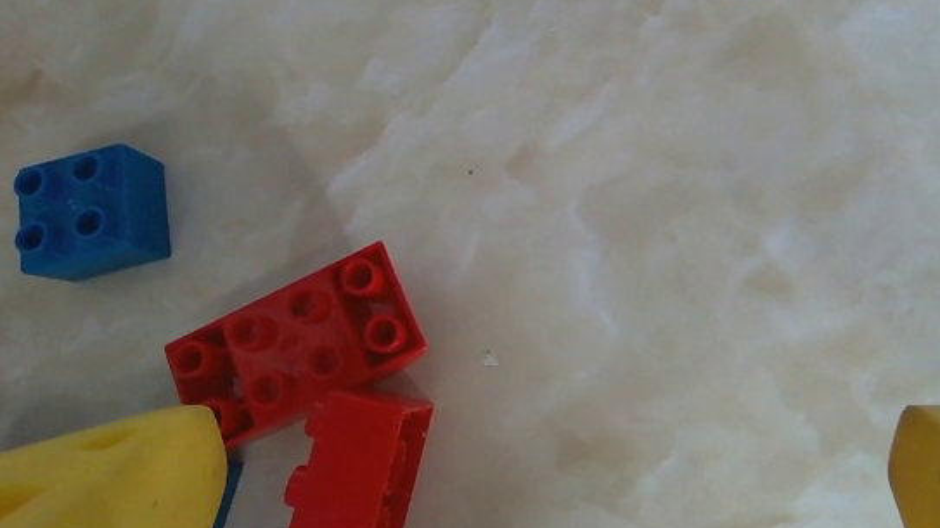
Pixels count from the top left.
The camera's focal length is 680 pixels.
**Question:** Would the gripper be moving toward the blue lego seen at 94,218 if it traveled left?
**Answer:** yes

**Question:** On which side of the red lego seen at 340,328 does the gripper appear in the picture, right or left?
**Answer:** right

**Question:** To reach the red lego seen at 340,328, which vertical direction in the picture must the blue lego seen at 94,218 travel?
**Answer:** down

